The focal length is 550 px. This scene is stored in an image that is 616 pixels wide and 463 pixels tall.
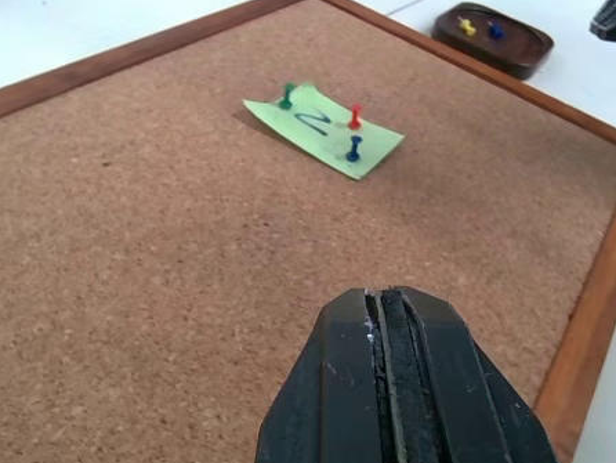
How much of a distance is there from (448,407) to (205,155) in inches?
8.80

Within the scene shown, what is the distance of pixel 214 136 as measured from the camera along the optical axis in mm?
280

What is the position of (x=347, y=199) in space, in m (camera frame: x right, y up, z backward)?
(0.019, 0.015, -0.262)

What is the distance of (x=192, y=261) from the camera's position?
8.48 inches

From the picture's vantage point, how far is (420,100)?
346 mm

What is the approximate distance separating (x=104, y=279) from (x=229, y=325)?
50 millimetres

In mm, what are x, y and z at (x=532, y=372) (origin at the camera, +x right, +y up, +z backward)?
(87, -55, -203)

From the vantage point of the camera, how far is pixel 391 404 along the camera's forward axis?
0.063 metres

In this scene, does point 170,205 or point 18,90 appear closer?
point 170,205

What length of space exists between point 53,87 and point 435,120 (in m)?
0.214

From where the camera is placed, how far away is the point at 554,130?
1.150ft

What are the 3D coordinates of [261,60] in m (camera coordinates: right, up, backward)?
(-0.029, 0.107, -0.346)

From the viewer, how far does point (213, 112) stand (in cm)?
29.5

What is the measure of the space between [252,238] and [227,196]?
2.8cm

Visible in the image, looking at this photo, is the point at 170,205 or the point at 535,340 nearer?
the point at 535,340

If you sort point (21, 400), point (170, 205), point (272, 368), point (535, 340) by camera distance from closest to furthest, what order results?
point (21, 400)
point (272, 368)
point (535, 340)
point (170, 205)

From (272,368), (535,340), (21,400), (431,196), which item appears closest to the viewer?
(21,400)

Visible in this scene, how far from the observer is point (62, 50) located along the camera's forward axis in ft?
1.058

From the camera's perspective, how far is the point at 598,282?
0.245 metres

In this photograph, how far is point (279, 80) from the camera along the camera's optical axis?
0.332 metres

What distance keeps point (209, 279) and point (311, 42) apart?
0.227 metres

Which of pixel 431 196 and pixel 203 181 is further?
pixel 431 196

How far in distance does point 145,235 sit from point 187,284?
0.101 ft
